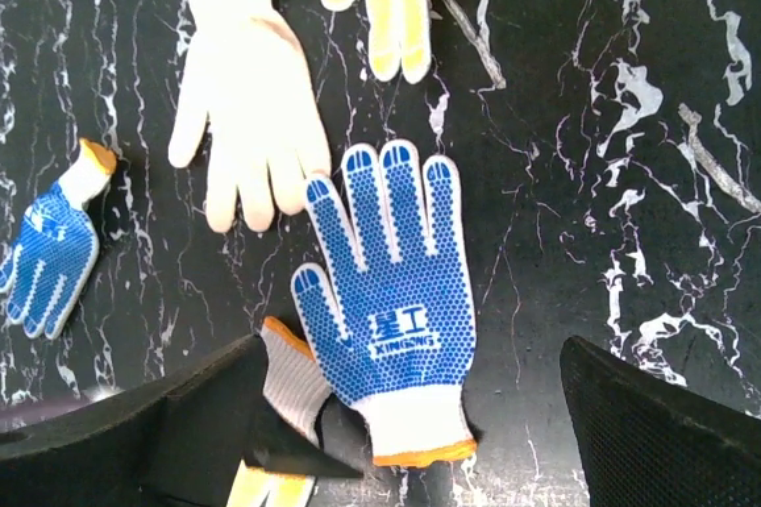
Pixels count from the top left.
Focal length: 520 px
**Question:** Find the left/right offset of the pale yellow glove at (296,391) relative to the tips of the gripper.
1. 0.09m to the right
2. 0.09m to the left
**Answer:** 2

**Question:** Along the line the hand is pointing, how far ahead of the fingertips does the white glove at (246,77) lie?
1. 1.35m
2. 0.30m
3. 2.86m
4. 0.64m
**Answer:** 2

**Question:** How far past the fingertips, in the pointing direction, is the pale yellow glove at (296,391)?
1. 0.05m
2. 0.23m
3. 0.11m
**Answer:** 3

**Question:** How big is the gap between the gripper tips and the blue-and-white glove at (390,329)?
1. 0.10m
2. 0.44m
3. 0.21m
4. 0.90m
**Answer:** 3

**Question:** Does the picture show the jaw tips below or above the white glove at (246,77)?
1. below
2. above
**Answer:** 1

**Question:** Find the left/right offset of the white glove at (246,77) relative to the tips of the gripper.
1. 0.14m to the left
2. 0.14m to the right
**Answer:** 1

